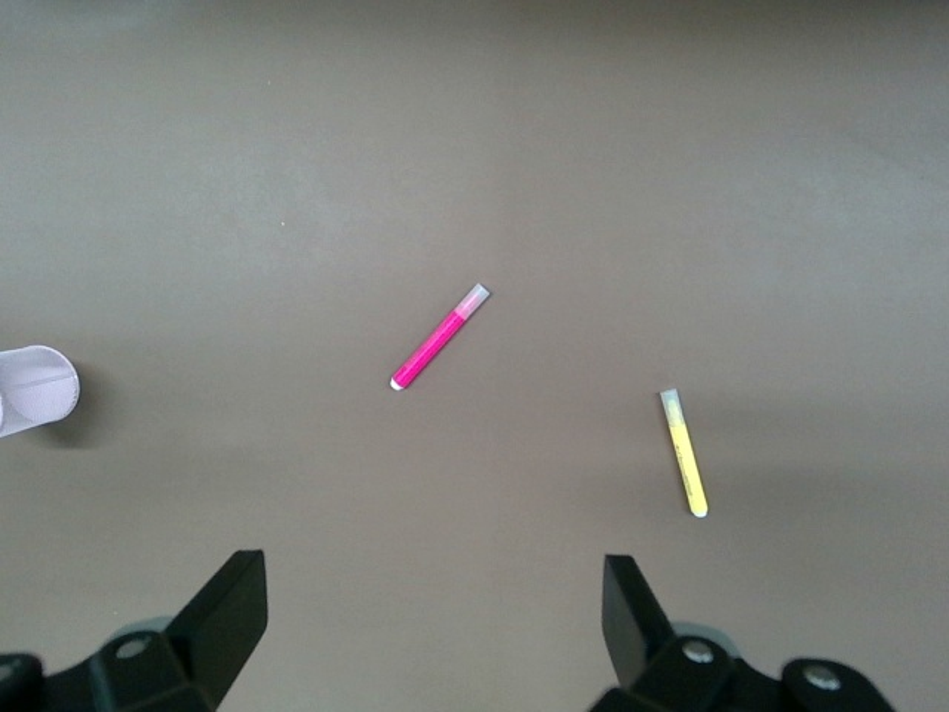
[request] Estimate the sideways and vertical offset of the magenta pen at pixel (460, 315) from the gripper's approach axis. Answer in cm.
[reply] Move the gripper 0.3cm to the left and 5.5cm up.
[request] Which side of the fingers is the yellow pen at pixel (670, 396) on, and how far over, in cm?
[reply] It comes to 20.4cm to the right.
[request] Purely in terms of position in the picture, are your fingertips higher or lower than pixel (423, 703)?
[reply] The fingertips are higher in the picture.
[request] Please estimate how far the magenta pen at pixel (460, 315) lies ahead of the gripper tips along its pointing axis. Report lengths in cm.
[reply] I'd say 40.7cm.
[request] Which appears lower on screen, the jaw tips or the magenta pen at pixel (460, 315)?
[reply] In the photo, the jaw tips appear lower than the magenta pen at pixel (460, 315).
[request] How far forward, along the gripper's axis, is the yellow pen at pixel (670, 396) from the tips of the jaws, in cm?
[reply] Still 39.7cm.
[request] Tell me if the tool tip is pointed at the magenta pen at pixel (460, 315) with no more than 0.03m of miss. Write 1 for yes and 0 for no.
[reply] 0
